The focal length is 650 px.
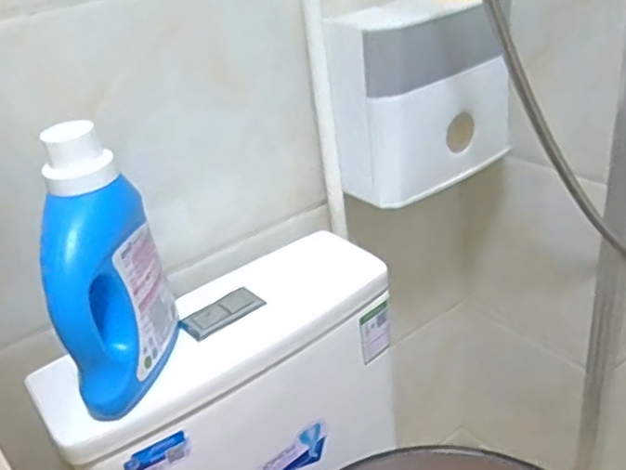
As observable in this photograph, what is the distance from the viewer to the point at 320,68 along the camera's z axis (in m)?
0.73

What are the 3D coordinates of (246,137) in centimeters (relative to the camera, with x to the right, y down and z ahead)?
(-7.6, -11.0, 73.6)

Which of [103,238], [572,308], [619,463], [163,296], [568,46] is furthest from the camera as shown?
[619,463]

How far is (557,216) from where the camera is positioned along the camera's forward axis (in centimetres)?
87.8

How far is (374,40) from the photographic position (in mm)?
667

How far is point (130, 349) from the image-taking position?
0.54m

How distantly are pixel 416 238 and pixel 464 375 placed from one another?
27.4 cm

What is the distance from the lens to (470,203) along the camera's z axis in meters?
1.02

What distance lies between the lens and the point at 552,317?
97.2 centimetres

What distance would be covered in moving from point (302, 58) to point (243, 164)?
13.8 cm

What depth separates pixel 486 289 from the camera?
3.496 ft

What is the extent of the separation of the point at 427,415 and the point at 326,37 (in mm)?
793

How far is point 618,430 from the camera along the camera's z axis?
100.6 cm

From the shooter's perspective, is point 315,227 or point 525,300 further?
point 525,300

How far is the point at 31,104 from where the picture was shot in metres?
0.59

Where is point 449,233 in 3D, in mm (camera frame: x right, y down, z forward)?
(227, -2, 1080)

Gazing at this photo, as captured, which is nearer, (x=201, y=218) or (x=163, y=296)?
(x=163, y=296)

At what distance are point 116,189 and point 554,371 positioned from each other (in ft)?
2.50

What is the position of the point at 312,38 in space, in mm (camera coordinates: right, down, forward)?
(-1, -220, 725)

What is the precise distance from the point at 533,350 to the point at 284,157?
0.54 meters

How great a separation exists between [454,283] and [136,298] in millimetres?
696

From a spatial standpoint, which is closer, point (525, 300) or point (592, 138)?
point (592, 138)

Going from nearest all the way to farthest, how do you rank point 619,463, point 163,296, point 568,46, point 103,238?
point 103,238
point 163,296
point 568,46
point 619,463
